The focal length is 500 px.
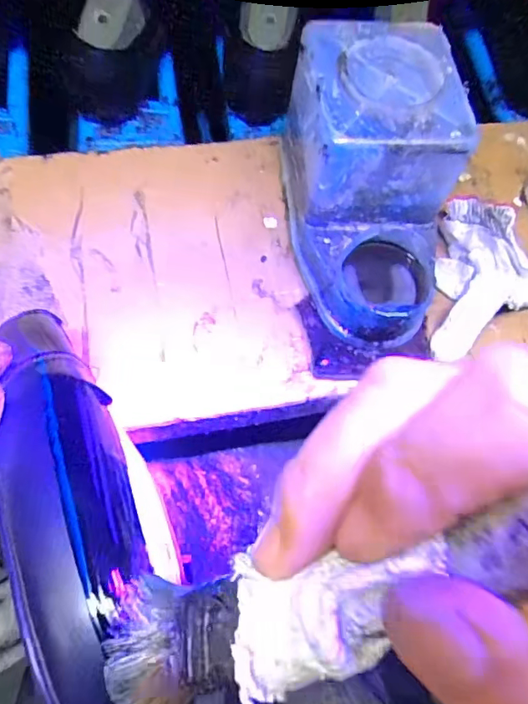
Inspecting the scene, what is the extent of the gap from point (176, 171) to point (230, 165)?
0.148 ft

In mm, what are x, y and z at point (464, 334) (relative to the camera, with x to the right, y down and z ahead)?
(149, -13, 372)

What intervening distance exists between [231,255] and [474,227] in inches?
7.43

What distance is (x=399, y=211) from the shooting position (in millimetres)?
357

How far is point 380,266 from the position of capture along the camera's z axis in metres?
0.371

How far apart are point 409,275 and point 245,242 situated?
0.129 meters

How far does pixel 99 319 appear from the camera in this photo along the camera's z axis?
0.360 meters

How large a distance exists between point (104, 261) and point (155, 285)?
0.045 meters

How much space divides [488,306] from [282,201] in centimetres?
18.0

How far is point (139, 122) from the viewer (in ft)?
1.539

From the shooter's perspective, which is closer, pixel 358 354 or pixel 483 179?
pixel 358 354

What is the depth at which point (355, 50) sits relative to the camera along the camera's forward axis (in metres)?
0.321

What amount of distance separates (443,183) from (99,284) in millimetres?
253

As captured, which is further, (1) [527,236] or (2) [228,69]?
(2) [228,69]

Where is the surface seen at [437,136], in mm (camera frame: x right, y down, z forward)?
(105, -130, 302)

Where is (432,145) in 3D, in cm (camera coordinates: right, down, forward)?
(10.2, -12.5, 30.2)

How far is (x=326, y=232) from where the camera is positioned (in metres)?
0.361

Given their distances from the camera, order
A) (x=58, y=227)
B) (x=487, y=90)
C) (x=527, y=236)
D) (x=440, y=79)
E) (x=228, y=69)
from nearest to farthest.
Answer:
1. (x=440, y=79)
2. (x=58, y=227)
3. (x=527, y=236)
4. (x=228, y=69)
5. (x=487, y=90)

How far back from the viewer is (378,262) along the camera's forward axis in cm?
37.2

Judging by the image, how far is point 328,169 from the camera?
1.022 ft

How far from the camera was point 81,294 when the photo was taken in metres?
0.367

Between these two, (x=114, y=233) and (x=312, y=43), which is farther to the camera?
(x=114, y=233)

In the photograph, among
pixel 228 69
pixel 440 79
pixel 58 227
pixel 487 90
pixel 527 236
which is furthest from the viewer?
pixel 487 90
